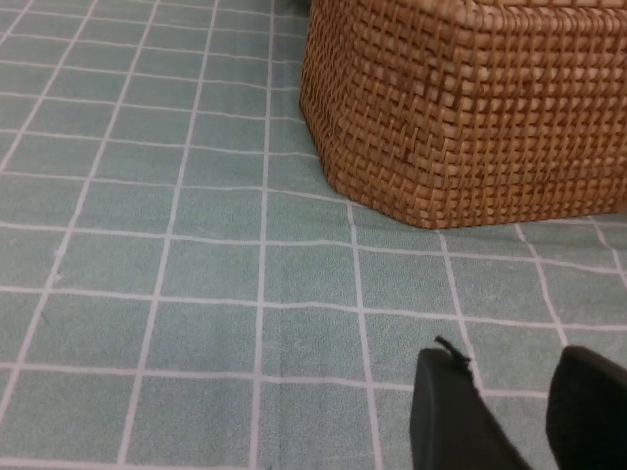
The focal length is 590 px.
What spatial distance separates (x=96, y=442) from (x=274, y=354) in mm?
79

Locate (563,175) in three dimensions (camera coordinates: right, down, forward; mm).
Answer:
(132, -32, 324)

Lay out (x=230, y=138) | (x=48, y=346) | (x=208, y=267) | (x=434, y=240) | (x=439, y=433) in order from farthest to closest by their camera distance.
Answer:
(x=230, y=138), (x=434, y=240), (x=208, y=267), (x=48, y=346), (x=439, y=433)

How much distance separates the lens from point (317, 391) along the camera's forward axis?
243 mm

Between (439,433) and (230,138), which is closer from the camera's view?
(439,433)

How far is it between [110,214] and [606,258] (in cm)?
26.8

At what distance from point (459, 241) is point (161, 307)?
0.163m

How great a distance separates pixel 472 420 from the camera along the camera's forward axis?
0.288ft

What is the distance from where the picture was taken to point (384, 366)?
0.843 ft

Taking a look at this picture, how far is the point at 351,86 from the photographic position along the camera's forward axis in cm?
30.2

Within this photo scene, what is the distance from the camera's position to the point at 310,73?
0.367 meters

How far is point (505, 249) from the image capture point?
0.326 meters

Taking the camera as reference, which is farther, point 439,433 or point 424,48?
point 424,48

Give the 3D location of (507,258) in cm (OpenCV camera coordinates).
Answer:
(10.2, 1.3, 32.0)

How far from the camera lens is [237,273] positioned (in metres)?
0.284

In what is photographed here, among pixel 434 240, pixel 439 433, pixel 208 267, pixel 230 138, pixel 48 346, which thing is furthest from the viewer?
pixel 230 138

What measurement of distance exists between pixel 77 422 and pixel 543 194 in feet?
0.847

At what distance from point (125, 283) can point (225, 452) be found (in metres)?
0.095

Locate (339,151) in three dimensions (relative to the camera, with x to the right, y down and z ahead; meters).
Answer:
(0.014, -0.046, 0.325)

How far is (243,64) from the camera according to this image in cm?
44.0

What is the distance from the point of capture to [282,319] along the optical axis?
268 millimetres

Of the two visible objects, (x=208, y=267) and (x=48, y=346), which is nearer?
(x=48, y=346)

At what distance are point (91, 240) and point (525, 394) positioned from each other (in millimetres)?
213
